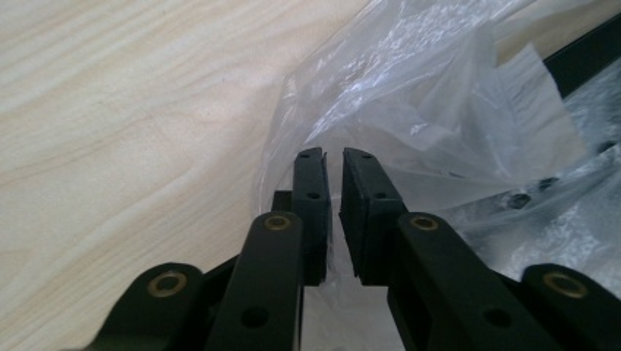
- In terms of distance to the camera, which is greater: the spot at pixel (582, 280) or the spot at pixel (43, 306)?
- The spot at pixel (43, 306)
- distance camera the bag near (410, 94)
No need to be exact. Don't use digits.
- One hundred thirty-eight millimetres
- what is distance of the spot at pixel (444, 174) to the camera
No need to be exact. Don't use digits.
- One hundred thirty-three millimetres
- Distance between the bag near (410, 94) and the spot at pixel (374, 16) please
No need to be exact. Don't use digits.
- Thirty-seven millimetres
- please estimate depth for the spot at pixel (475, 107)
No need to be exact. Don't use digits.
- One hundred thirty-seven millimetres
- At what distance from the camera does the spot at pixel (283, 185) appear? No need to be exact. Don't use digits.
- One hundred twenty-five millimetres
